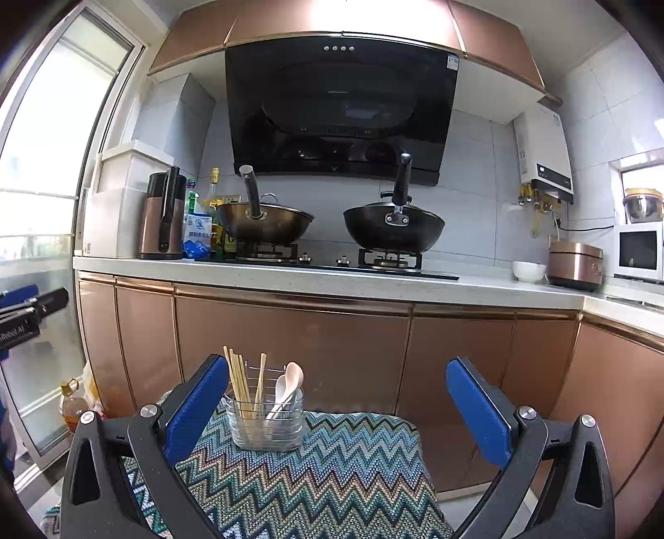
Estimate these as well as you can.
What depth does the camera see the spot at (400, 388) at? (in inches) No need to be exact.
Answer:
That's 22 in.
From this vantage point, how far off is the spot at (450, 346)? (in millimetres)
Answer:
539 mm or so.
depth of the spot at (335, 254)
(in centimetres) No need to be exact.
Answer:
Its depth is about 109 cm.
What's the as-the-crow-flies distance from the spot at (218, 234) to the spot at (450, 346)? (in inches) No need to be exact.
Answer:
I'd say 35 in.
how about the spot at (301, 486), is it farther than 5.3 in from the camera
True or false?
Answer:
True
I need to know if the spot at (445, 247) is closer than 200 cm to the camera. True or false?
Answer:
True
